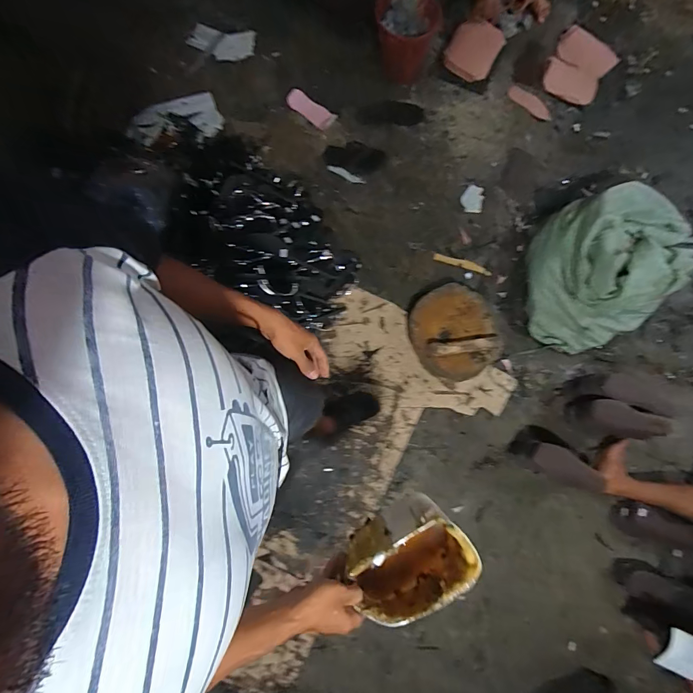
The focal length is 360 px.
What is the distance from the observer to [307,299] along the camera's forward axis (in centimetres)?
129.4

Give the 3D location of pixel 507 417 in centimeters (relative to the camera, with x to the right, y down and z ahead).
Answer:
(61.7, 27.3, 138.9)

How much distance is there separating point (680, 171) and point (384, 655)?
236.8cm

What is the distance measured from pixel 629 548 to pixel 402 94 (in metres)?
1.978

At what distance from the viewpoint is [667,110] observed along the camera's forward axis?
1.702 metres

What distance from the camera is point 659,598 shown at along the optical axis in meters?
1.224

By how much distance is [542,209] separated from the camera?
158.1 centimetres

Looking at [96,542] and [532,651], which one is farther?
[532,651]

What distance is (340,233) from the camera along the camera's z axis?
1.482 metres

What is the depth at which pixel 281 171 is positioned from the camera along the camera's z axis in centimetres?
151.2

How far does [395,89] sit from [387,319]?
1052 mm

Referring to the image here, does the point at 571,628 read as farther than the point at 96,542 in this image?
Yes

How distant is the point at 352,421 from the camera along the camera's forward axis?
1371 millimetres

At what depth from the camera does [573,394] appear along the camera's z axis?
1.385m

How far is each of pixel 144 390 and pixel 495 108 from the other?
6.392ft

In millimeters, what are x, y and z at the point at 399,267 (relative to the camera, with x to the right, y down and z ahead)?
(219, -326, 1487)

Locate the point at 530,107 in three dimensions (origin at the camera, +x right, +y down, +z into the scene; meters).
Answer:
(0.834, -1.085, 1.648)

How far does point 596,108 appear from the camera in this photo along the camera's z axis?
1.723m

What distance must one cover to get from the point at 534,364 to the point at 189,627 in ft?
4.872

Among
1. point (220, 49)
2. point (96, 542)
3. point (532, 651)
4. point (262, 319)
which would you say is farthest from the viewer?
point (220, 49)

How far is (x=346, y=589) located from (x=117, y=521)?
0.461 m

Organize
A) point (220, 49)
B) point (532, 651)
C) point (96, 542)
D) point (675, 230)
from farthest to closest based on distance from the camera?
point (220, 49)
point (675, 230)
point (532, 651)
point (96, 542)
